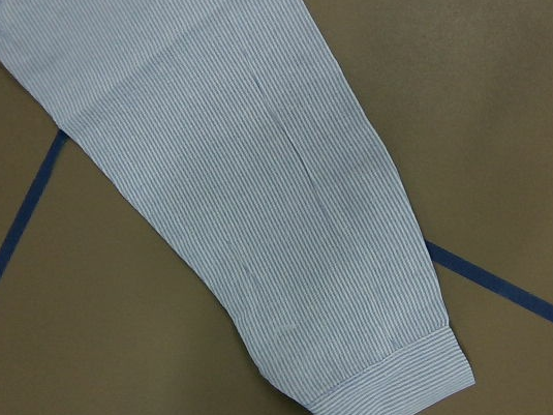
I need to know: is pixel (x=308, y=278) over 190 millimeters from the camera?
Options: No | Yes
Yes
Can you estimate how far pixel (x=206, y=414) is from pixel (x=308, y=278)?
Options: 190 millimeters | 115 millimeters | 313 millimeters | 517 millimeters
115 millimeters
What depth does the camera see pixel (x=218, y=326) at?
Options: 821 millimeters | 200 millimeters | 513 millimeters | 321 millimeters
321 millimeters
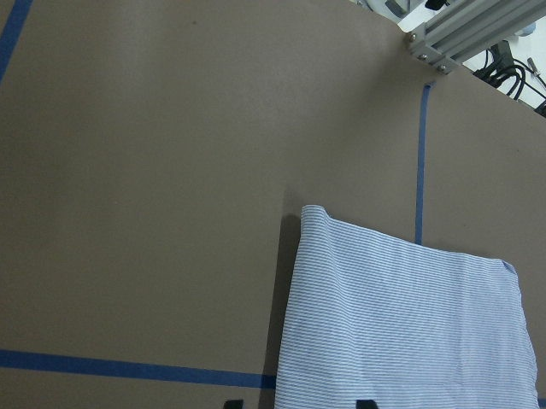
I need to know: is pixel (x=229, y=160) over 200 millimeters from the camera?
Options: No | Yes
Yes
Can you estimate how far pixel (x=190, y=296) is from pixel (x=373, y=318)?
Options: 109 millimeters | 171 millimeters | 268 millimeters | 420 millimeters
171 millimeters
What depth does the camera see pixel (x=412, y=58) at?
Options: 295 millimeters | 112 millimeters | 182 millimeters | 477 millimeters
477 millimeters
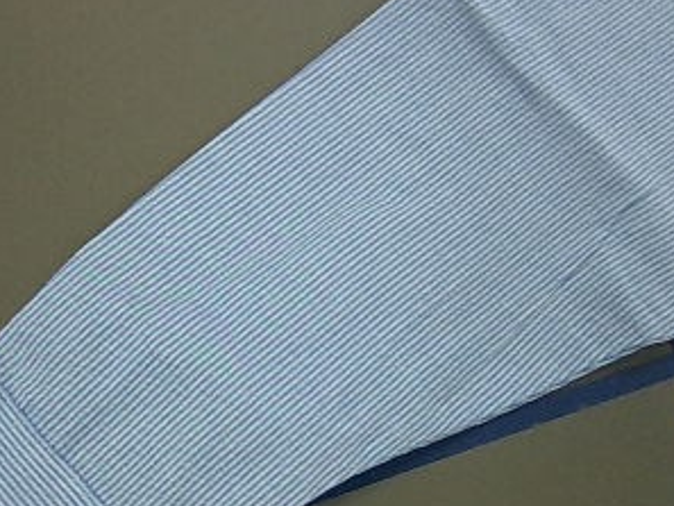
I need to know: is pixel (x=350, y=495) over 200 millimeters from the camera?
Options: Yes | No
Yes
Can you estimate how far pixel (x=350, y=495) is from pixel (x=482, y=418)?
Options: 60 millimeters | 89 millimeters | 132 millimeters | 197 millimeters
60 millimeters
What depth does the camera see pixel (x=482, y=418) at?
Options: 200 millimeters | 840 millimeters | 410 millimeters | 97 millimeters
410 millimeters
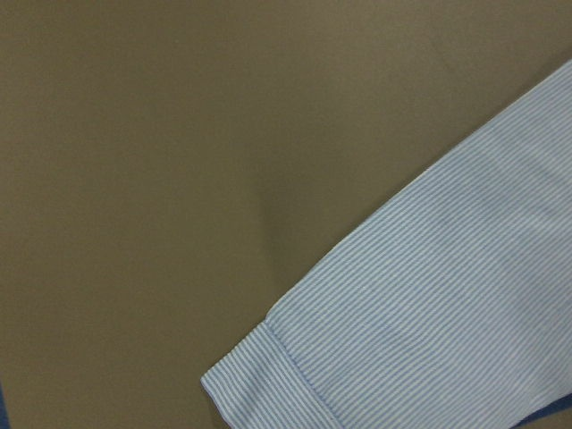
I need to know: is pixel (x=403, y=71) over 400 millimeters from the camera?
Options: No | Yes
No
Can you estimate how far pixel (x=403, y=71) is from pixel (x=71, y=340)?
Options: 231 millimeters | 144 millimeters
231 millimeters
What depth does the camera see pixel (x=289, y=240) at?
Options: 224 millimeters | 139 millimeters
224 millimeters
